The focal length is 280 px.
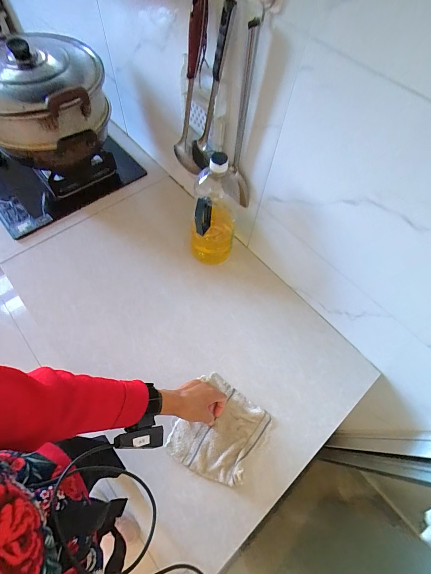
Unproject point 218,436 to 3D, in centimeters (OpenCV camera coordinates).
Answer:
(0.7, 29.2, 53.8)

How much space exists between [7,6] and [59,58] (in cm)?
79.5

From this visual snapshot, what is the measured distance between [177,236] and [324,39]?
0.64 metres

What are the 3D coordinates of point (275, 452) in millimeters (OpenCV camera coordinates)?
(115, 320, 534)

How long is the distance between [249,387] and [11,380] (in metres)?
0.43

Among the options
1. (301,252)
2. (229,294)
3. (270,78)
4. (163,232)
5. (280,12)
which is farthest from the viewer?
(163,232)

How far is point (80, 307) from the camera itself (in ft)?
2.21

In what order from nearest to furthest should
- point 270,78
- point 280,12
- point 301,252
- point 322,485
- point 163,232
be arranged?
point 280,12, point 270,78, point 301,252, point 163,232, point 322,485

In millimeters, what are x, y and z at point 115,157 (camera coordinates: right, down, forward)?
(-303, -390, 834)

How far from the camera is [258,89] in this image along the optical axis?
1.527 ft

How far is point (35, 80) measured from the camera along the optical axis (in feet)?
1.96

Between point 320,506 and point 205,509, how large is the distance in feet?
2.43

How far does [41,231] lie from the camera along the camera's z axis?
74.2 cm

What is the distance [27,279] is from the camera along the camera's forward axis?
2.291 ft

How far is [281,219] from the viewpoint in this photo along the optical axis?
0.60m

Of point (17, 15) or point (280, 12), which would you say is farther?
point (17, 15)

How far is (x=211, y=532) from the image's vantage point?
1.591 feet

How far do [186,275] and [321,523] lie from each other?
0.99 meters

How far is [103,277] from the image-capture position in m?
0.71

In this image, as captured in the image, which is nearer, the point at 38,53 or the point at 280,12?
the point at 280,12

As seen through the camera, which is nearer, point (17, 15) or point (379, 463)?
point (379, 463)

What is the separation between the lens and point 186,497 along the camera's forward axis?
49.8 cm

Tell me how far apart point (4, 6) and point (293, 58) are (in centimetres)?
153.3
